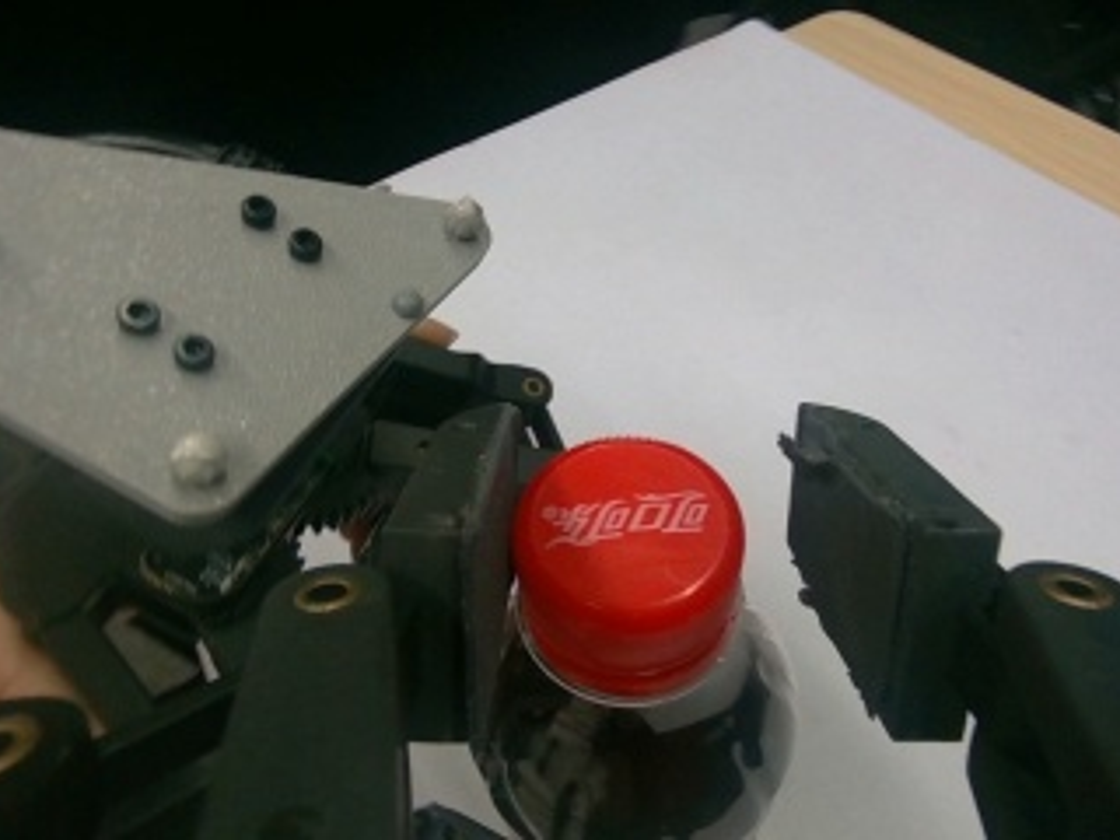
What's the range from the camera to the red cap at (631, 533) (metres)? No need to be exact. about 0.09m
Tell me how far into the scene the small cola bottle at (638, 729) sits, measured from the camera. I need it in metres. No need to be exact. about 0.10m
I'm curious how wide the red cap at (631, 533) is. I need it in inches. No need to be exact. about 1in
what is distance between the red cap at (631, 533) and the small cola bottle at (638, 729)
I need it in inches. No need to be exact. about 1in
